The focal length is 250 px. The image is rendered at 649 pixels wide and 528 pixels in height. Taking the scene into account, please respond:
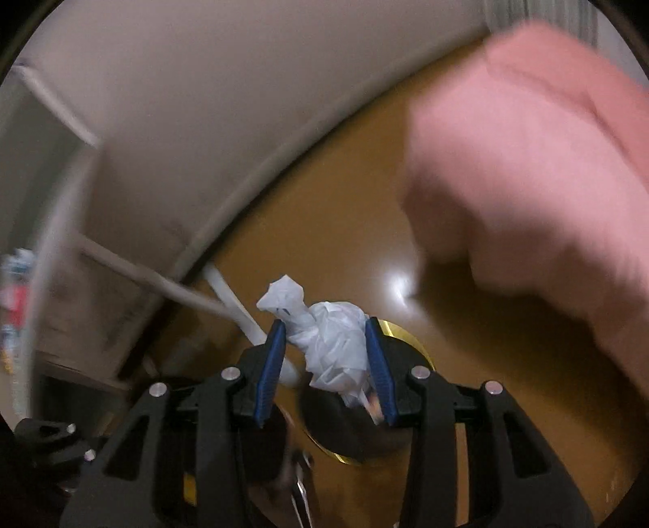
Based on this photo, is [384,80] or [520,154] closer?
[520,154]

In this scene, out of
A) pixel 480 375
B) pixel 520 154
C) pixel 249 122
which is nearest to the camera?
pixel 520 154

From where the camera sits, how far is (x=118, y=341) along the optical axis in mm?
674

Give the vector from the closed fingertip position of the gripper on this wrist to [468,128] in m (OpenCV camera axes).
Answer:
(0.198, -0.225, 0.132)

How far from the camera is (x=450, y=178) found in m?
0.287

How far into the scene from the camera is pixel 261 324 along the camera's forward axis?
2.300 ft

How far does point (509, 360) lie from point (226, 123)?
1.001 metres

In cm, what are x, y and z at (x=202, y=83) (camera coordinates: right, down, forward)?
(-34.2, -51.7, 50.0)

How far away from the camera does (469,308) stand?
51.0 cm

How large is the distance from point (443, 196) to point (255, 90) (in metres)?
0.676

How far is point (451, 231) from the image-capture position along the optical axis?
34.6 cm

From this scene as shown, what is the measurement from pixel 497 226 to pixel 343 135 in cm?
84.3

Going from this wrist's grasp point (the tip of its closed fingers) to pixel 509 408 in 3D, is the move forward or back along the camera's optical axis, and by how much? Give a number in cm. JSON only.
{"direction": "back", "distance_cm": 7.5}

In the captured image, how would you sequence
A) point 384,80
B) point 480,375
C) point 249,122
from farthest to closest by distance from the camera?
point 384,80 → point 249,122 → point 480,375

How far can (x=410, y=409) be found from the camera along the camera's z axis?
0.221ft

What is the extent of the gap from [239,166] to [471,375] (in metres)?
0.907

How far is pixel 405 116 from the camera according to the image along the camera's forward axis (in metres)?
0.901

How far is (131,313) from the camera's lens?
68.5 cm

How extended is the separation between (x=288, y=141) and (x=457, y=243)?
0.733 metres

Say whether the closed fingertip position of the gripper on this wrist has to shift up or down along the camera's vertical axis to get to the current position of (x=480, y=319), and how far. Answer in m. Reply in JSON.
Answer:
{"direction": "down", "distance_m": 0.088}

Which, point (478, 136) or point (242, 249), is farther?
point (242, 249)

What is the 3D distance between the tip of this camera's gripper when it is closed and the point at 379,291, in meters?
0.510

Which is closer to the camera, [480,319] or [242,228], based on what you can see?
[480,319]

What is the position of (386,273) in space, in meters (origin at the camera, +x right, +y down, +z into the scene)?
(0.163, 0.021, 0.633)

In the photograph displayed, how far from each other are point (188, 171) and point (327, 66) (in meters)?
0.643

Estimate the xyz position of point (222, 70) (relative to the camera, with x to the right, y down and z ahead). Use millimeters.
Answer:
(-295, -566, 512)

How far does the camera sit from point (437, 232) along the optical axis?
1.236 feet
